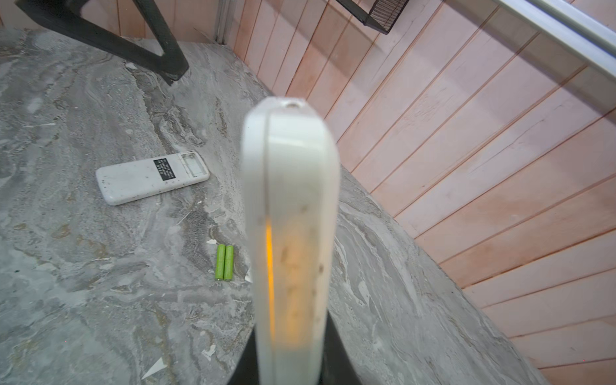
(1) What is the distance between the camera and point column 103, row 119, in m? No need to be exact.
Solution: That's 0.32 meters.
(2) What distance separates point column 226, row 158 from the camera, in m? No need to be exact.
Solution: Somewhere near 0.39 meters.
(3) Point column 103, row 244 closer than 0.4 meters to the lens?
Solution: yes
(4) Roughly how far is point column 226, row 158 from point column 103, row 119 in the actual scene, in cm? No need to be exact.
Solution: Best guess: 19 centimeters.
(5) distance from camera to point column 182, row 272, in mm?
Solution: Maybe 261 millimeters.
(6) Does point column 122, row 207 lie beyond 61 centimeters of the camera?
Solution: no
